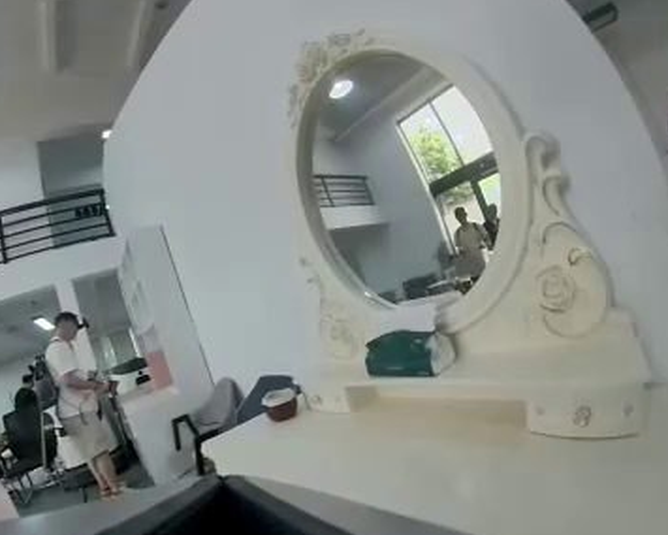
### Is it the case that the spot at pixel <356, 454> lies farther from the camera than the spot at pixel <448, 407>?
No.

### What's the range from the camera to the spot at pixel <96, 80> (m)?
Approx. 3.10 meters.

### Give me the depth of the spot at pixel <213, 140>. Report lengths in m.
Approx. 1.05 meters.

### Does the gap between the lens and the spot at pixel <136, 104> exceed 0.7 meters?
Yes.

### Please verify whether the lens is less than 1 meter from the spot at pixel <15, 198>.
No.

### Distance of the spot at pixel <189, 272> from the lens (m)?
Approx. 1.50 meters.

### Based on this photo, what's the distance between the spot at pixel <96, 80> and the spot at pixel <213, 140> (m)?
Approx. 4.32 meters.

